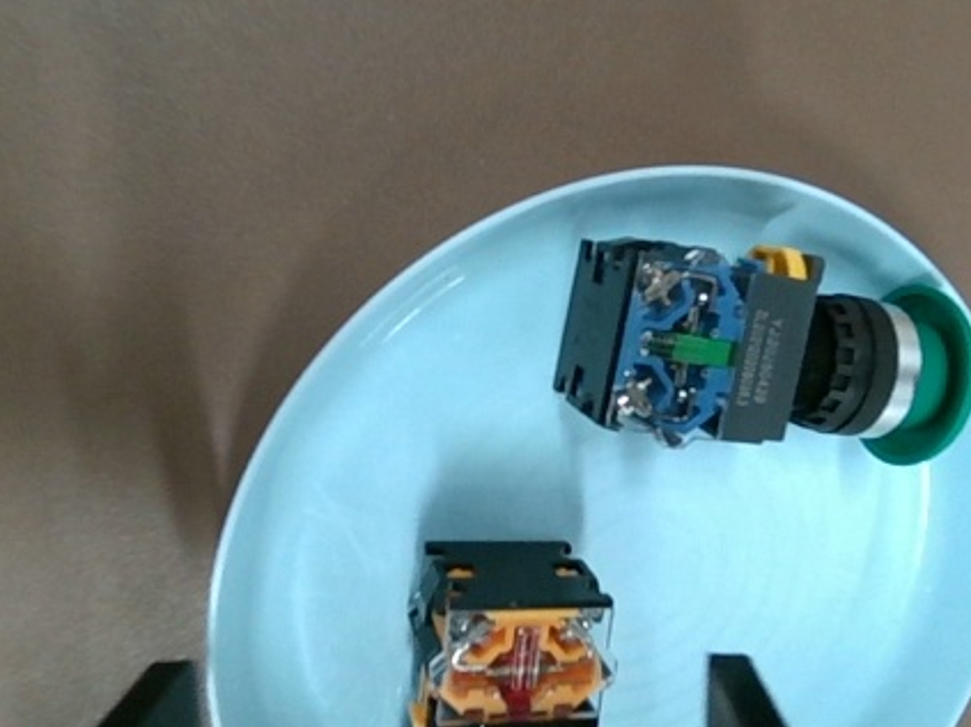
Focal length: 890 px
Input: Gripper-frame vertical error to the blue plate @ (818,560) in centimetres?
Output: That's 0.4 cm up, gripper frame.
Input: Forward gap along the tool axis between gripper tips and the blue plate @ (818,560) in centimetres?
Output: I'd say 5.4 cm.
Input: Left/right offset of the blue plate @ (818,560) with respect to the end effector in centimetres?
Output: Estimate: 8.5 cm to the right.
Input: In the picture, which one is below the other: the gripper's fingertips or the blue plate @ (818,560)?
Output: The gripper's fingertips appear below the blue plate @ (818,560) in the picture.
